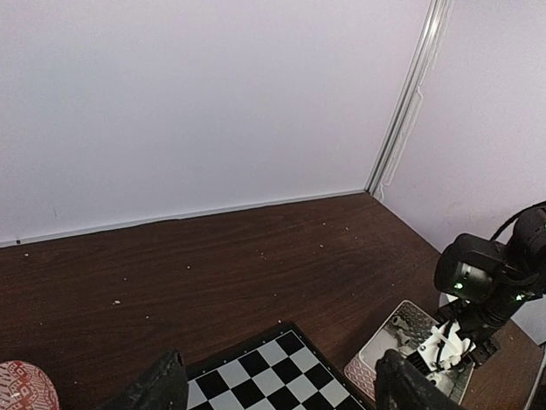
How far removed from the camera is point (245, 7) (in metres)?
0.445

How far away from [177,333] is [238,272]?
6.37 inches

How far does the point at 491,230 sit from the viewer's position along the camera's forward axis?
0.620m

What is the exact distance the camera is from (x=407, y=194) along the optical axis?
2.766ft

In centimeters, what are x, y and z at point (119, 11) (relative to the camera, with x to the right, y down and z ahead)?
(-23.8, -29.9, 34.6)

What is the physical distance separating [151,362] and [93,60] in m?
0.451

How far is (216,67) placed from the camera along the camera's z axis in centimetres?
48.7

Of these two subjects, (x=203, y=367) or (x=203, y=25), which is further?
(x=203, y=25)

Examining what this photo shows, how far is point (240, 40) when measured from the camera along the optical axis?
0.479m

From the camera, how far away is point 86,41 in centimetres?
34.4

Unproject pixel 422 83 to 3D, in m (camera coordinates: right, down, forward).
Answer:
(0.434, -0.359, 0.737)

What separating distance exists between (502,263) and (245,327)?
35.1 cm

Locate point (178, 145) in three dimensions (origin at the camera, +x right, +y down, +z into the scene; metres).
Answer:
(-0.180, -0.114, 0.535)

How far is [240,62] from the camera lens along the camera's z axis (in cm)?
50.5

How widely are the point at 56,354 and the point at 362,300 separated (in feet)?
1.649

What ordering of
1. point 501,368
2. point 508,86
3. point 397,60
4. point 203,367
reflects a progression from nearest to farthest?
point 203,367 → point 501,368 → point 508,86 → point 397,60

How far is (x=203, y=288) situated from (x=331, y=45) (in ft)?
1.824

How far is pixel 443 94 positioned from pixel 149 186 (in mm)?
780

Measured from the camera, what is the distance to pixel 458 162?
0.687 m

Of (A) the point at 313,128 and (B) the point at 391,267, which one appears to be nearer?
(B) the point at 391,267

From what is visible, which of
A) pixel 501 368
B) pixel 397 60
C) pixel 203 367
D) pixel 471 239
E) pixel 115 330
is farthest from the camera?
pixel 397 60

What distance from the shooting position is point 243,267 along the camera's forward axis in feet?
1.679

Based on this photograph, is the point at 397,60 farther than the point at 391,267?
Yes
